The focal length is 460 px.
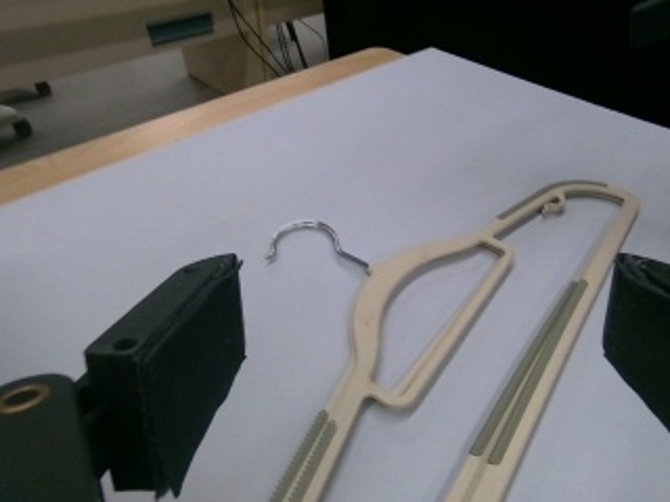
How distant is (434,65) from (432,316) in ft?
1.399

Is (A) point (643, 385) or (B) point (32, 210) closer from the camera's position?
(A) point (643, 385)

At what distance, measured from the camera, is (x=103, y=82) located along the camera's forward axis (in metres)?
2.014

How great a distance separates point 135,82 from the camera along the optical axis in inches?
79.35

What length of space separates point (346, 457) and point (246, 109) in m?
0.429

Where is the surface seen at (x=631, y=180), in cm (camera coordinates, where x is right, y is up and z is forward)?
(27.0, 6.4, 38.9)

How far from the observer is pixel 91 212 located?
0.370 meters

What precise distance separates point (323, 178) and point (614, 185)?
26.0cm

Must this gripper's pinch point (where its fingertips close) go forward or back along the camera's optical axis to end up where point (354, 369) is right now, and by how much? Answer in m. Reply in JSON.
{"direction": "forward", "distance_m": 0.144}

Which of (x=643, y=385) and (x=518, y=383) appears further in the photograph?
(x=518, y=383)

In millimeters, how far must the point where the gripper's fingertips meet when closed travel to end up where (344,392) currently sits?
151

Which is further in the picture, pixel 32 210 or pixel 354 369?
pixel 32 210

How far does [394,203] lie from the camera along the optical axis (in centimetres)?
37.1

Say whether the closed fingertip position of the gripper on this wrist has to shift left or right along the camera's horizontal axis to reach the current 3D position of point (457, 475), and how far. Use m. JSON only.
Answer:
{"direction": "right", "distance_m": 0.039}

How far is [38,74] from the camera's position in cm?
126.8

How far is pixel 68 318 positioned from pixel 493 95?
1.570ft

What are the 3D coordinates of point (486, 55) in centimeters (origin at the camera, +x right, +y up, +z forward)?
(33.9, 43.7, 98.2)

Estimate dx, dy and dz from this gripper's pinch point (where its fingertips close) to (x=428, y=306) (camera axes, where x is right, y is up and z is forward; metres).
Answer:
(0.040, -0.028, 0.178)

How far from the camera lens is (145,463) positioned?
6.8cm

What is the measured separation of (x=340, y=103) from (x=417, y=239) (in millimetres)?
236

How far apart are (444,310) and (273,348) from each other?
109 mm

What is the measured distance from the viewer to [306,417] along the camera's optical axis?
23.8 cm

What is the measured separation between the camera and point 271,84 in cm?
59.6

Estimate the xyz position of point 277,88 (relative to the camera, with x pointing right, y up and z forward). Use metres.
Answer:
(-0.071, 0.205, 0.583)

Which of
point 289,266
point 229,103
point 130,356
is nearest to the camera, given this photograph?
point 130,356

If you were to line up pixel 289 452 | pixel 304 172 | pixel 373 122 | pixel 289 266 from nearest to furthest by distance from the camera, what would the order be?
pixel 289 452 → pixel 289 266 → pixel 304 172 → pixel 373 122

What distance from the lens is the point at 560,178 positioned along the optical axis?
1.293ft
